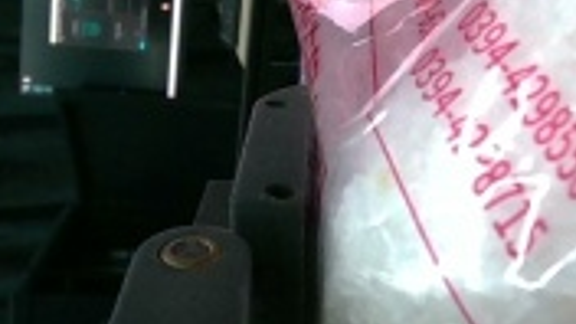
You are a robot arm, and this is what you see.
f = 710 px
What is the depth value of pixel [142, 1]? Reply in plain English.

In camera coordinates, pixel [142, 1] has a depth of 162 centimeters.

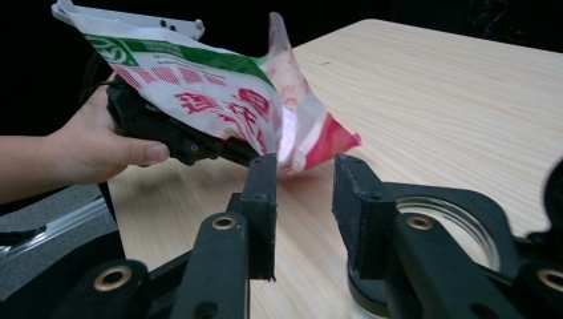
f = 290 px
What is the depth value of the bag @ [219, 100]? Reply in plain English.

In camera coordinates, the bag @ [219, 100] has a depth of 19 centimeters.

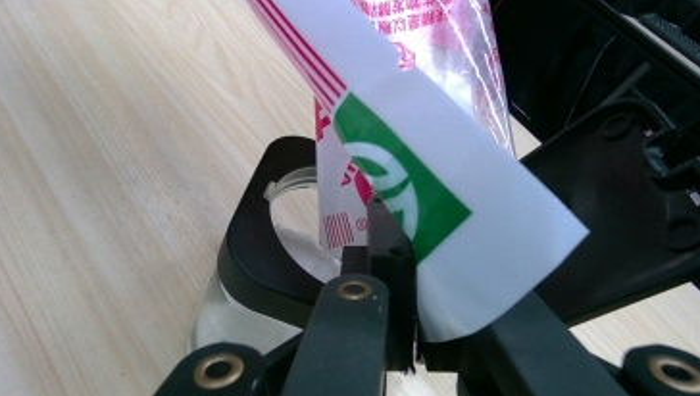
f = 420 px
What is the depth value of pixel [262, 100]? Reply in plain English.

In camera coordinates, pixel [262, 100] has a depth of 31 centimeters.

